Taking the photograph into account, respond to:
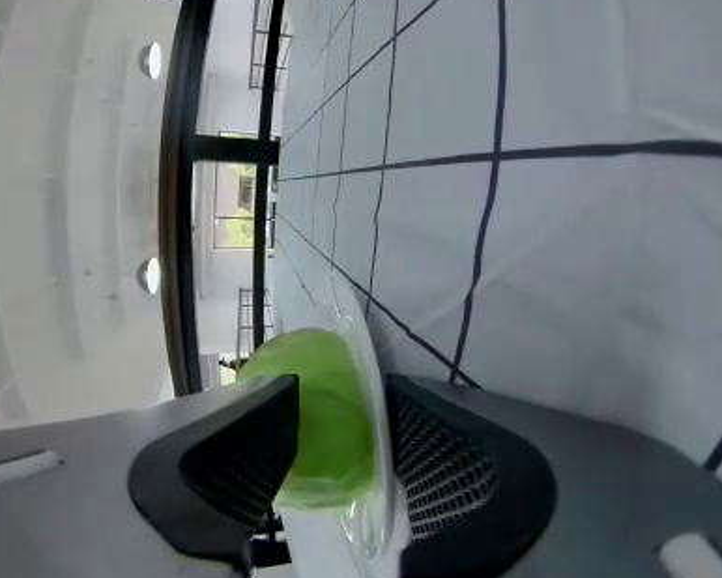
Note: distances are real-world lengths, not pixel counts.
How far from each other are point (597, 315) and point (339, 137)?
0.625ft

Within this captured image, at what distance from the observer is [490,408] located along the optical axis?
0.258ft

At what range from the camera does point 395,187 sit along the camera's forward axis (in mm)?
121

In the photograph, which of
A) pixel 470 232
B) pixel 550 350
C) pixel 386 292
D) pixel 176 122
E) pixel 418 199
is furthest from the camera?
pixel 176 122

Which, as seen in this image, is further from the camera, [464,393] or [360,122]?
[360,122]

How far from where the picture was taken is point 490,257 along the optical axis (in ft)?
0.252

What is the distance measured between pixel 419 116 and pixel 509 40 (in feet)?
0.156

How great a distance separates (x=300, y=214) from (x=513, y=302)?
0.927 ft

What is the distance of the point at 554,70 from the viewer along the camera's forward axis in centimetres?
4.7

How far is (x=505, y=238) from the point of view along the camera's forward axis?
7.2 centimetres

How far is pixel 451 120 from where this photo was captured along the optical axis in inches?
3.27

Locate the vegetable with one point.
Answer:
[324,421]

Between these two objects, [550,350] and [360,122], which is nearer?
[550,350]

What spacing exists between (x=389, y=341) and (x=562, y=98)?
0.116 metres

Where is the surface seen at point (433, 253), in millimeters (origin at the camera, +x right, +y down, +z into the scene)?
(26, -12, 101)

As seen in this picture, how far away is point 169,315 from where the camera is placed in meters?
0.595

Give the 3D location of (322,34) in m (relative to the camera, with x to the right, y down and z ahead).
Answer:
(-0.037, -0.263, 0.220)

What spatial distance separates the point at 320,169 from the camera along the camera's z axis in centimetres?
23.5
